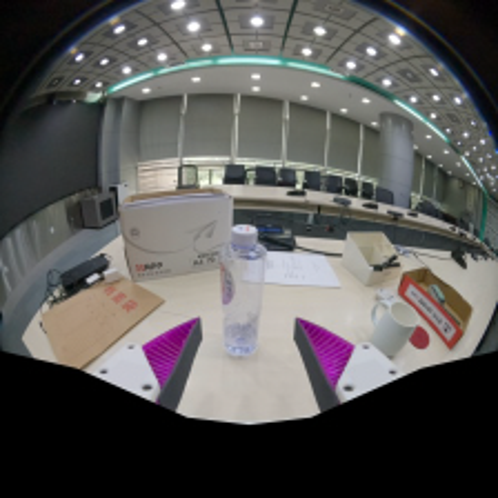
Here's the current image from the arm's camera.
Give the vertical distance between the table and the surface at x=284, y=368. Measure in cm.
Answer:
0.0 cm
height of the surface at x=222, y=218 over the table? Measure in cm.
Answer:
15.9 cm
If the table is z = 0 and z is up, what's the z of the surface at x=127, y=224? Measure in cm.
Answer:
17.4 cm
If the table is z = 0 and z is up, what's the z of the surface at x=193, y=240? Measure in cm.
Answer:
10.6 cm
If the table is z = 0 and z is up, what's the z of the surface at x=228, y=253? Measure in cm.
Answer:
20.4 cm
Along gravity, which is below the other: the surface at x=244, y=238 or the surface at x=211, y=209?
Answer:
the surface at x=211, y=209
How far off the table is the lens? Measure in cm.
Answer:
31.9 cm
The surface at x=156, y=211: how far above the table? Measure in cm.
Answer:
19.9 cm
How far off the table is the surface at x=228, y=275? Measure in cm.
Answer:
17.8 cm
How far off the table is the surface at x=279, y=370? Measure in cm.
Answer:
0.0 cm
